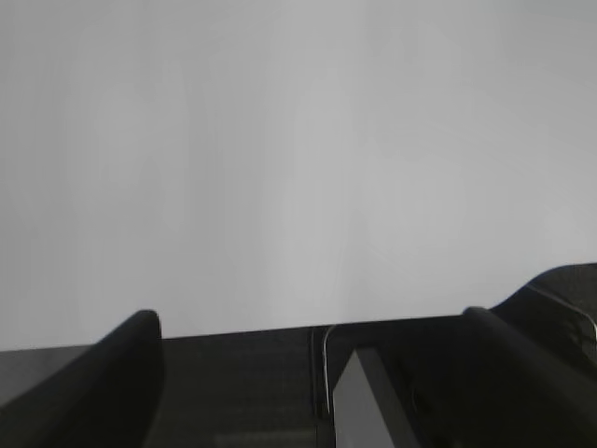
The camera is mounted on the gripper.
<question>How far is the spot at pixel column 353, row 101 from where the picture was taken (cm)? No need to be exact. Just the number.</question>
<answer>30</answer>
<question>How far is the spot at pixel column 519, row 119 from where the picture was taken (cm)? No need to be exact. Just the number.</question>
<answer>30</answer>
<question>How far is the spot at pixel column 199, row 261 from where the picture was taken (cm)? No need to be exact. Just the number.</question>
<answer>30</answer>
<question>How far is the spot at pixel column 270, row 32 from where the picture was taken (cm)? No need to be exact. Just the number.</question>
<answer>30</answer>
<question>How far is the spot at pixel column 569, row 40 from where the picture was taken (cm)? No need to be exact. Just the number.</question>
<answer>30</answer>
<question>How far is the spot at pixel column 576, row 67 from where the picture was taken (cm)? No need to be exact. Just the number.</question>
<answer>30</answer>
